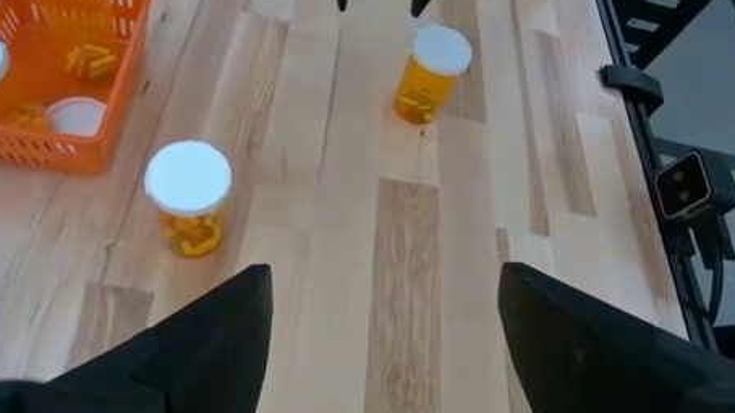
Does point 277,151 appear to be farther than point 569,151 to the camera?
No

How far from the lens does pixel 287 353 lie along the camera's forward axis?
0.308m

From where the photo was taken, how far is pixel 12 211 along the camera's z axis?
0.310 m

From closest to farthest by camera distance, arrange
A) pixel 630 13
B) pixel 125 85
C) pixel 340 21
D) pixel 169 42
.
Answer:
pixel 125 85
pixel 169 42
pixel 340 21
pixel 630 13

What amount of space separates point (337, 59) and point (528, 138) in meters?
0.174

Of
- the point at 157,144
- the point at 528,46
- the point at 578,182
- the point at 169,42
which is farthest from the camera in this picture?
the point at 528,46

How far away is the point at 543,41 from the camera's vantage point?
52.0 cm

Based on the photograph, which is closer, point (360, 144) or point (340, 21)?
point (360, 144)

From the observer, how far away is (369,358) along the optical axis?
31.9 centimetres

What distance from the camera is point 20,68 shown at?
14.09 inches

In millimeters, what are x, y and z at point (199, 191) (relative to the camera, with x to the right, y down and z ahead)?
(-89, -8, 274)

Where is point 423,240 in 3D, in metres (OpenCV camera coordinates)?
(0.039, 0.024, 0.371)

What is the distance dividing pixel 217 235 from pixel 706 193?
0.350 meters

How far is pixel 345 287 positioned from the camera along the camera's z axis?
1.111ft

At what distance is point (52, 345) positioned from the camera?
279 millimetres

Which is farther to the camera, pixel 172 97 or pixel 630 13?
pixel 630 13

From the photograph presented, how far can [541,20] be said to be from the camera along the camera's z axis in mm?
537

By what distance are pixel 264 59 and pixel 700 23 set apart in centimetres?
237.2

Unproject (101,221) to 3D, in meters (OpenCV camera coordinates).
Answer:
(-0.167, 0.009, 0.321)

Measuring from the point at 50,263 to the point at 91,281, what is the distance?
2.6 centimetres

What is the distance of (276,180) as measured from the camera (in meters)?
0.366

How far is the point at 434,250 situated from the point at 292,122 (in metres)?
0.143

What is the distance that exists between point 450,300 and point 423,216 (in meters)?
0.064
